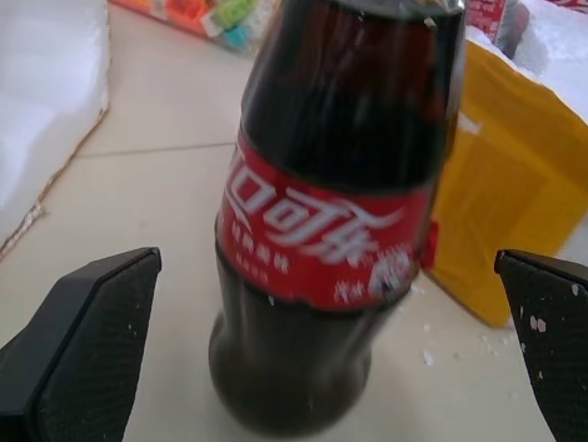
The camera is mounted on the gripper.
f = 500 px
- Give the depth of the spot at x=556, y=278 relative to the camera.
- It's about 3.3 inches away.
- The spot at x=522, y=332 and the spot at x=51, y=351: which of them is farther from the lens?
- Farther: the spot at x=522, y=332
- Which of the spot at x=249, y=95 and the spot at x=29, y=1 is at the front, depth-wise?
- The spot at x=249, y=95 is closest.
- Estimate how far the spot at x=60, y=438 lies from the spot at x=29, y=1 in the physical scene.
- 8.3 inches
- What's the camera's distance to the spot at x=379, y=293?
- 4.5 inches.
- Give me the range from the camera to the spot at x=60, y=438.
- Roughly 2.4 inches from the viewpoint.
